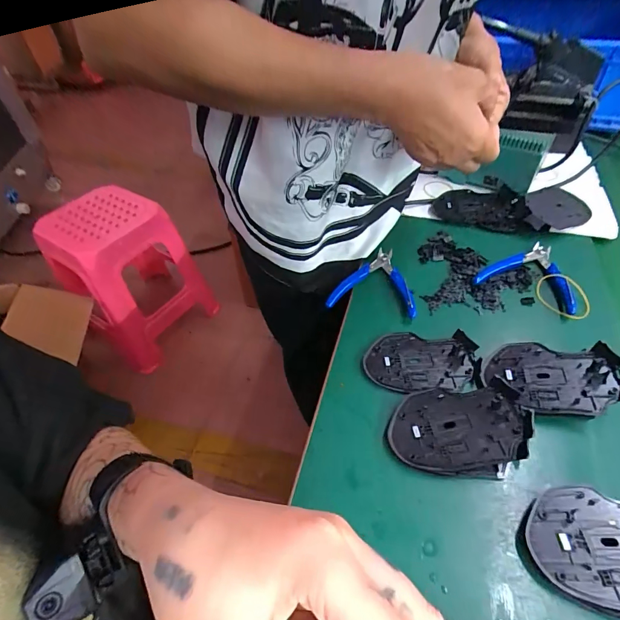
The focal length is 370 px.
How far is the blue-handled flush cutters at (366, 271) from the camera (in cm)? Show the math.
Endpoints: (325, 303), (415, 303)
Physical span ≈ 11.6 cm
Span in pixels = 415 − 325 = 90 px
Distance from the camera = focal length × physical span / span in pixels = 370 × 11.6 / 90 = 47.7 cm
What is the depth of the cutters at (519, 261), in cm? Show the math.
Endpoints: (474, 276), (577, 309)
Physical span ≈ 13.5 cm
Span in pixels = √((577 − 474)² + (309 − 276)²) = 108 px
Distance from the camera = focal length × physical span / span in pixels = 370 × 13.5 / 108 = 46.2 cm
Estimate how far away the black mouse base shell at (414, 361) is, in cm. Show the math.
Endpoints: (362, 365), (479, 359)
Physical span ≈ 12.6 cm
Span in pixels = √((479 − 362)² + (365 − 359)²) = 117 px
Distance from the camera = focal length × physical span / span in pixels = 370 × 12.6 / 117 = 39.8 cm
